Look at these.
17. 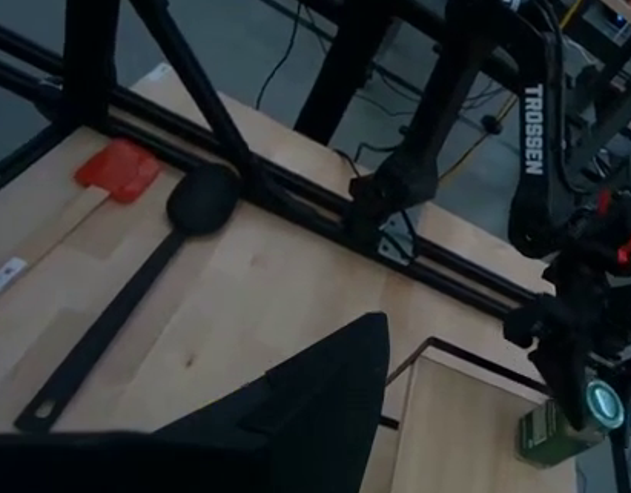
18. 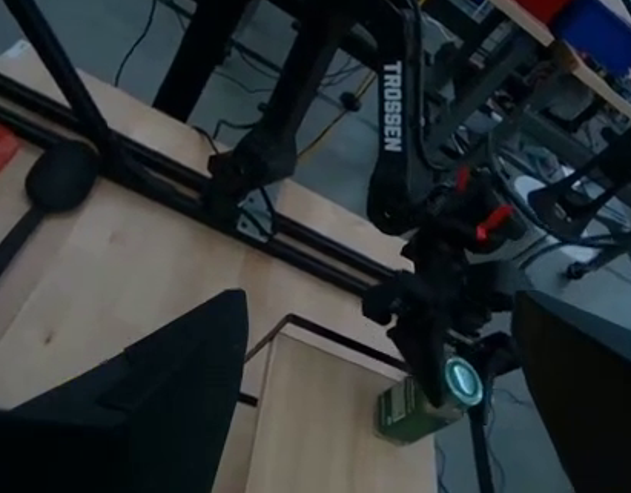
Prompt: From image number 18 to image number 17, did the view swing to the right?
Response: no

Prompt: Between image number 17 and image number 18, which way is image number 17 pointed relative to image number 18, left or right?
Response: left

